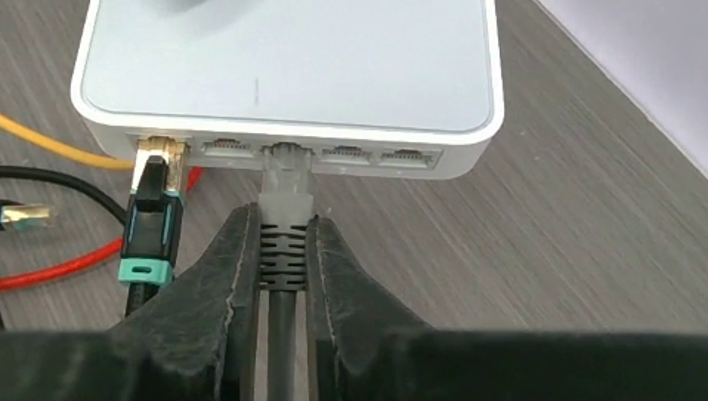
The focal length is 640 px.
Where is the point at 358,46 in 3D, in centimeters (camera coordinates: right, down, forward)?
(0.1, -3.7, 15.4)

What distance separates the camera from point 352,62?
15.2 cm

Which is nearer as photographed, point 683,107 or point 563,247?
point 563,247

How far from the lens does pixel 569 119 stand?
0.469m

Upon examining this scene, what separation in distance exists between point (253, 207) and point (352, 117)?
0.031 m

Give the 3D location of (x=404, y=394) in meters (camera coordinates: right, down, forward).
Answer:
(0.003, 0.011, 0.039)

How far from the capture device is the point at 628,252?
421 mm

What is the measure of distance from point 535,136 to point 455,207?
93mm

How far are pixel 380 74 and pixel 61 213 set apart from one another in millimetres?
246

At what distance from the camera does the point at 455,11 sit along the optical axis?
0.160m

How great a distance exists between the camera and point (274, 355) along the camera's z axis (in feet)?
0.436

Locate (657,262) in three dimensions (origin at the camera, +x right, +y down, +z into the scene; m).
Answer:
(0.189, 0.038, 0.422)

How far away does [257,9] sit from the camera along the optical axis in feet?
0.505

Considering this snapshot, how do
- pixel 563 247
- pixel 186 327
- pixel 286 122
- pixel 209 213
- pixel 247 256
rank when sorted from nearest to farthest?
pixel 186 327 → pixel 247 256 → pixel 286 122 → pixel 209 213 → pixel 563 247

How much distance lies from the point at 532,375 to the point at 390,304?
0.194 ft

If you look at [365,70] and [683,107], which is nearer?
[365,70]

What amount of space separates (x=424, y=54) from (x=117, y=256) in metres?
0.232

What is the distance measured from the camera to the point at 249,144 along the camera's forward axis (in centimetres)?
15.2

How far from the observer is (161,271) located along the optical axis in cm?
13.9

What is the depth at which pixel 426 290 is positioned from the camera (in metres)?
0.368

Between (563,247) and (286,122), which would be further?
(563,247)

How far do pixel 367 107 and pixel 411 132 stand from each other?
1.2cm

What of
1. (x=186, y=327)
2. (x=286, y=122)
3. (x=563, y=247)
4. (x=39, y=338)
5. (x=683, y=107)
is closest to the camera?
(x=39, y=338)
